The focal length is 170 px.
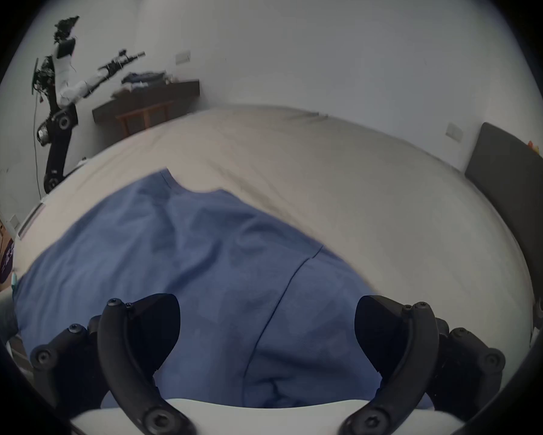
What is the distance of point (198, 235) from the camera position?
16.6 cm

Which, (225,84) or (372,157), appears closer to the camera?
(372,157)

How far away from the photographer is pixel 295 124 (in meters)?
0.618

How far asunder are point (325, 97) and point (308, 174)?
36.72 inches

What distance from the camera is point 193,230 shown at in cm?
17.1

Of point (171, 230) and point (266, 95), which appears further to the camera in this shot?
point (266, 95)

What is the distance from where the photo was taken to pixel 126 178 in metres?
0.274

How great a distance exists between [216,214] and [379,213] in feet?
0.801

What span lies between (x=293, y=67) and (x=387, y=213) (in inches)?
43.21

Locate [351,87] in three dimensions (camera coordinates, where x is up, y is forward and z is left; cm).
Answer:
(80.2, 78.9, -50.3)

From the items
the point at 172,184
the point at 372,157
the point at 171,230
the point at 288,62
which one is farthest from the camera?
the point at 288,62

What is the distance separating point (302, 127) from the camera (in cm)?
60.3

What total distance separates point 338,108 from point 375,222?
1.020 metres

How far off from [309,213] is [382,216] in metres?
0.125

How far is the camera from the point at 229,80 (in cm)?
95.4

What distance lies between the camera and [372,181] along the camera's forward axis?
320 mm

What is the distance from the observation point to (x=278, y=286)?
13.6cm

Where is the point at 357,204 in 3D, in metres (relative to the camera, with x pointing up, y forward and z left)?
(0.021, 0.257, -0.140)

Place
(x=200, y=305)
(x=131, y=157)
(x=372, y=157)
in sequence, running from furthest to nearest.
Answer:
(x=372, y=157) > (x=131, y=157) > (x=200, y=305)

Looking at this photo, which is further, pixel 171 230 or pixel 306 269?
pixel 171 230

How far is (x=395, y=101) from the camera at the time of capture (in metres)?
0.737

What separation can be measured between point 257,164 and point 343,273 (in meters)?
0.258

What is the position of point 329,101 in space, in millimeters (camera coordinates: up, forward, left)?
(741, 898, -373)
